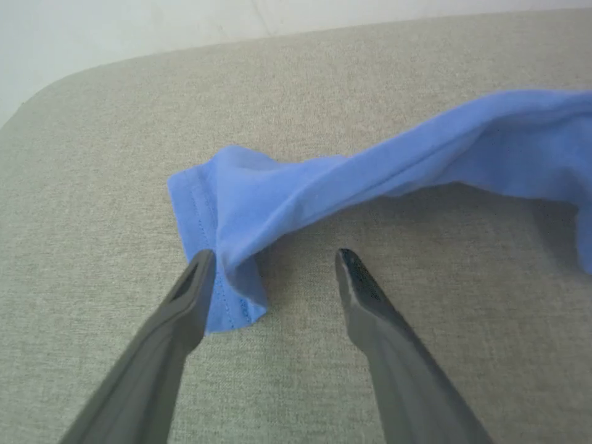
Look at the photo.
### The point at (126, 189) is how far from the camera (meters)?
0.191 meters

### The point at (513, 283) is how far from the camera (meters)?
0.123 meters

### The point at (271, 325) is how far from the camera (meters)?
0.130 meters

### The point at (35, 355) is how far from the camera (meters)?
0.143 meters

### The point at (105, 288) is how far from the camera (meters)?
0.154 meters

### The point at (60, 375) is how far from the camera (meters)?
0.136 meters

